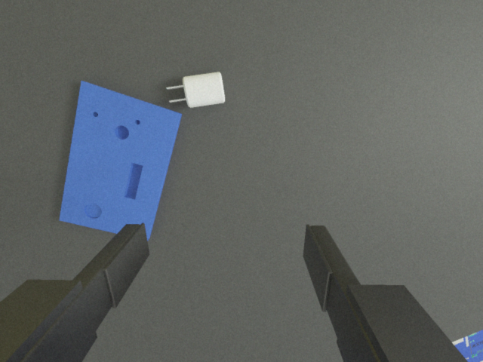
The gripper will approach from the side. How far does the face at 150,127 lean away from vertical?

90°

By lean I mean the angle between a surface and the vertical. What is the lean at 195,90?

90°

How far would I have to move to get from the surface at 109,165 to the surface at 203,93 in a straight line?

13 cm

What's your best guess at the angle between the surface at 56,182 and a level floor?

0°

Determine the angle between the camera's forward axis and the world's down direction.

16°

